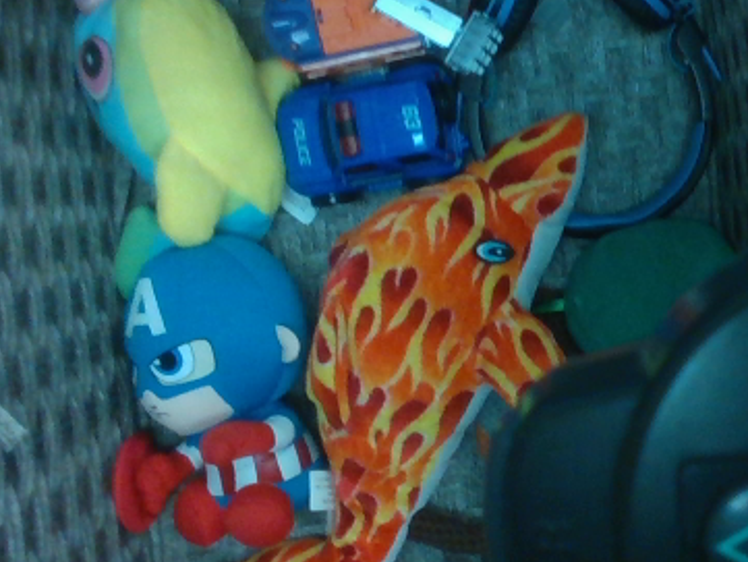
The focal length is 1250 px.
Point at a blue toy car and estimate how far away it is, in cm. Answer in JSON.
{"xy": [359, 135], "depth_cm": 64.9}
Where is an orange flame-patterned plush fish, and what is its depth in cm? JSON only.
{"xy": [427, 328], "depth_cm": 61.7}
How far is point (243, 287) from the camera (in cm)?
62.7
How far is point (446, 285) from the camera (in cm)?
61.6
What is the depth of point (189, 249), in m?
0.628
